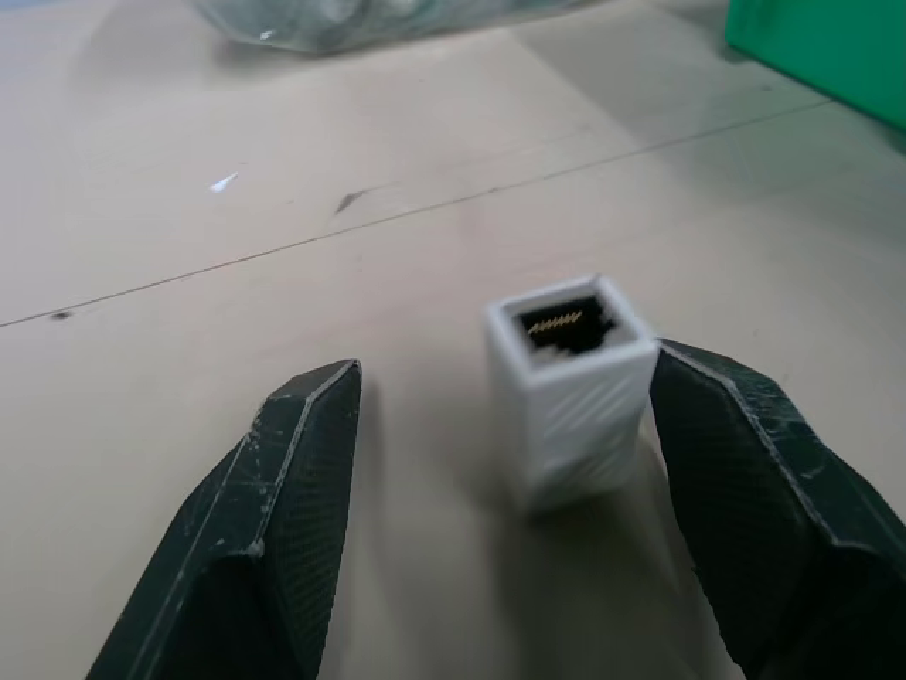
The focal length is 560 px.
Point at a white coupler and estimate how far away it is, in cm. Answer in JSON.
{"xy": [569, 387], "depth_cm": 7.5}
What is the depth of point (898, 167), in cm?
15.6
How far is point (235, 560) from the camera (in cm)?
5.6
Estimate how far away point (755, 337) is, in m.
0.112
